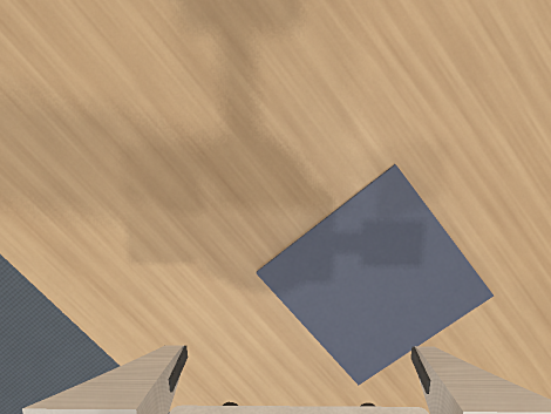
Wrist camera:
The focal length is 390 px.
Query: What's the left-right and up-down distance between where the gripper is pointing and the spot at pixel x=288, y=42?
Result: Roughly 0.5 cm to the left and 11.8 cm up.
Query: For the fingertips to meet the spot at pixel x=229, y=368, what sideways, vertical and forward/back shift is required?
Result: Shift 4.3 cm to the left, 6.8 cm down and 7.8 cm forward.
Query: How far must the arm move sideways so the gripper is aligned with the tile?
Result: Around 4.4 cm to the right.
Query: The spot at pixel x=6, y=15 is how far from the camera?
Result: 18.7 cm from the camera.
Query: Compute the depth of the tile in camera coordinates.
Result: Looks like 22.0 cm.
